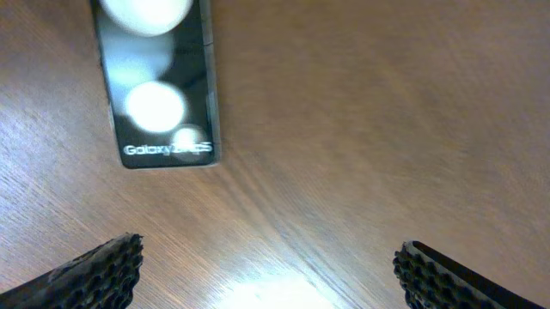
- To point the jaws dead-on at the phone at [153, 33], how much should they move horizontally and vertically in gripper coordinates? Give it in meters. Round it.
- You'd move 0.08m to the left and 0.06m up.
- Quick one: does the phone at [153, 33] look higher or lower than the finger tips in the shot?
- In the shot, the phone at [153, 33] appears higher than the finger tips.
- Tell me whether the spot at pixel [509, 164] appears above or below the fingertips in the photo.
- In the photo, the spot at pixel [509, 164] is above the fingertips.
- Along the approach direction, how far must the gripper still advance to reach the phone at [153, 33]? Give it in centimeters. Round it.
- About 12cm, forward only.
